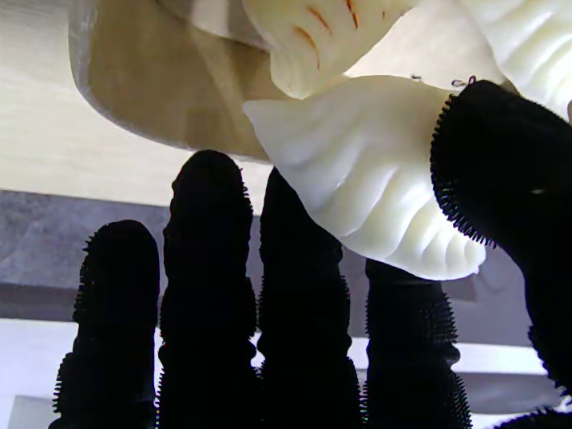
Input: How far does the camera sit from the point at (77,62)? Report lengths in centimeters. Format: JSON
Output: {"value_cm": 9.3}
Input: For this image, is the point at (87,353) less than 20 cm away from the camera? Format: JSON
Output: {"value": true}
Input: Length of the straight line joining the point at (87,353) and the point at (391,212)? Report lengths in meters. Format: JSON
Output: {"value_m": 0.072}
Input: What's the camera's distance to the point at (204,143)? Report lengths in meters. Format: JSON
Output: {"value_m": 0.133}
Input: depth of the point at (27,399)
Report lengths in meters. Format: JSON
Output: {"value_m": 0.298}
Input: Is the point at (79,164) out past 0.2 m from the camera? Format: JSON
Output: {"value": true}
